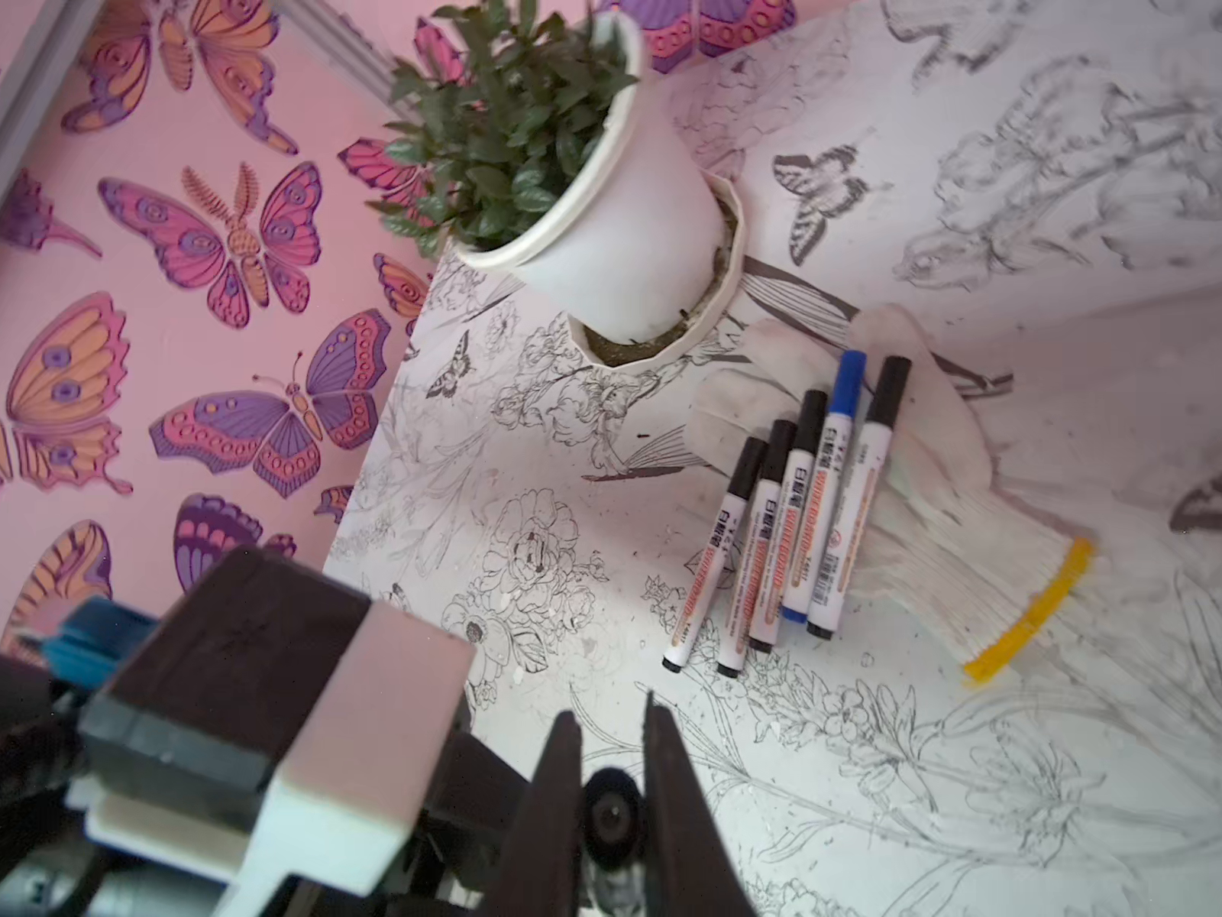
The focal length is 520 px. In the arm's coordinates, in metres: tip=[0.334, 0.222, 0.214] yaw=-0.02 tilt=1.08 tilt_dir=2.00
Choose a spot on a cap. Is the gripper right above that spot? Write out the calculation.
Cap: pixel (611, 811)
Going straight down, the gripper lands at: (888, 732)
Gap right in the image ≈ 0.006 m, after correcting for the viewing angle (in raw pixels, the point is left of the landing spot)
Gap up in the image ≈ -0.008 m
Image right, in the arm's axes = (cos(yaw), sin(yaw)) = (cos(-0.02), sin(-0.02)) = (1.000, -0.020)
Image up, in the arm's axes = (-sin(yaw), cos(yaw)) = (0.020, 1.000)
Move = gap right * image right + gap up * image up = 0.006 * (1.000, -0.020) + (-0.008) * (0.020, 1.000) = (0.006, -0.008) m
Goal = tip + move = (0.334, 0.222) + (0.006, -0.008) = (0.340, 0.214) m
Length of the move = sqrt(0.006^2 + (-0.008)^2) = 0.010 m
Lined up (within 0.02 m)? 0.010 < 0.02, so yes
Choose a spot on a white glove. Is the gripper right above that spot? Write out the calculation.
White glove: pixel (985, 540)
Going straight down, the gripper lands at: (888, 732)
Gap right in the image ≈ 0.057 m
Gap up in the image ≈ 0.072 m
Image right, in the arm's axes = (cos(yaw), sin(yaw)) = (cos(-0.02), sin(-0.02)) = (1.000, -0.020)
Image up, in the arm's axes = (-sin(yaw), cos(yaw)) = (0.020, 1.000)
Move = gap right * image right + gap up * image up = 0.057 * (1.000, -0.020) + 0.072 * (0.020, 1.000) = (0.058, 0.071) m
Goal = tip + move = (0.334, 0.222) + (0.058, 0.071) = (0.392, 0.293) m
Length of the move = sqrt(0.058^2 + 0.071^2) = 0.092 m
Lined up (within 0.02 m)? 0.092 >= 0.02, so no
